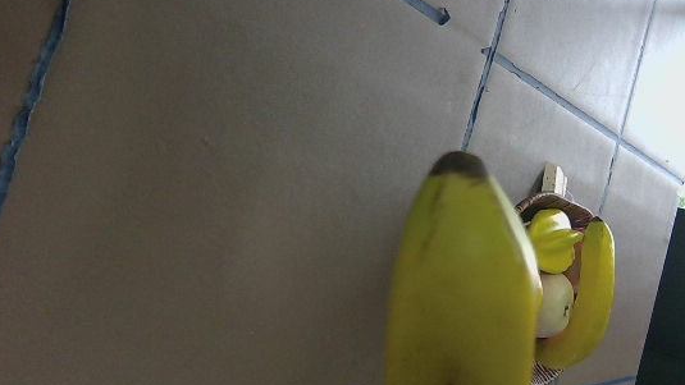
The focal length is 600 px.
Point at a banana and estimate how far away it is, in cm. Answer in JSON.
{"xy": [566, 349], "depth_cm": 64.5}
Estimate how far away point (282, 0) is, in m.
0.416
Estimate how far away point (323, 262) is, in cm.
48.3
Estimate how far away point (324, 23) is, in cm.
44.8
